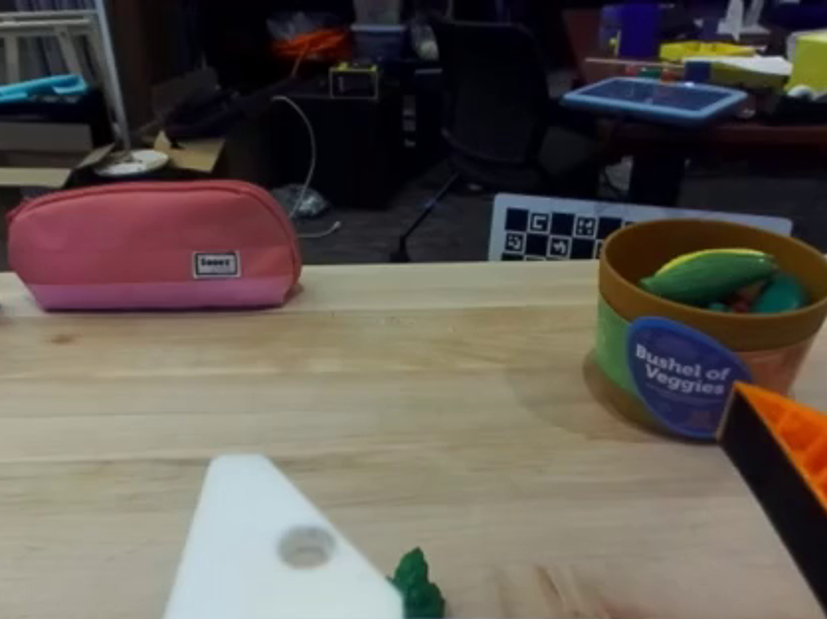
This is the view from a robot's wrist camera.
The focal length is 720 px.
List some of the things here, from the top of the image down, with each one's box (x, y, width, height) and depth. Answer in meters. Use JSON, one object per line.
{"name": "black office chair", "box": [392, 20, 209, 241], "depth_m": 2.172}
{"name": "blue tray", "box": [562, 77, 186, 50], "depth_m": 1.448}
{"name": "cardboard box", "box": [152, 133, 74, 41], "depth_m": 3.063}
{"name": "white bowl", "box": [95, 150, 73, 28], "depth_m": 2.996}
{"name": "pink pencil case", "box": [8, 180, 293, 130], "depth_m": 0.583}
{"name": "black and white checkerboard", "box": [489, 194, 304, 67], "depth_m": 1.666}
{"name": "green toy vegetable", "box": [641, 251, 135, 56], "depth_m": 0.442}
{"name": "green toy vegetable", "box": [752, 271, 55, 43], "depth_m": 0.447}

